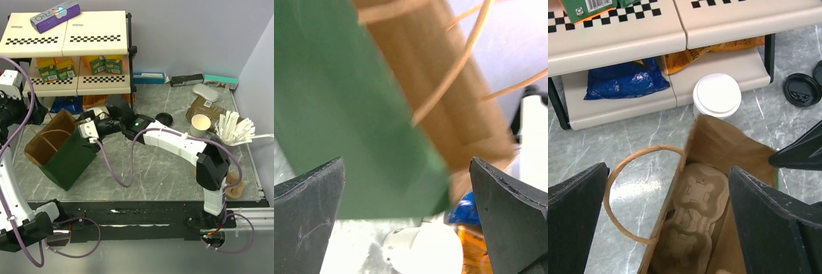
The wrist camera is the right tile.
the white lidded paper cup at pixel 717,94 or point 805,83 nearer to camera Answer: the white lidded paper cup at pixel 717,94
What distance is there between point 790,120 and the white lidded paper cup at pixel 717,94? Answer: Best guess: 238mm.
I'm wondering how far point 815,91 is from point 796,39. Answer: approx 159mm
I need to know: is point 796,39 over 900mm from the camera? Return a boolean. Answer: false
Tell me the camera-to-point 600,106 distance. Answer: Around 512mm.
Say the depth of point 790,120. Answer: Somewhere near 580mm.
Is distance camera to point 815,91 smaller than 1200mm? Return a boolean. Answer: true
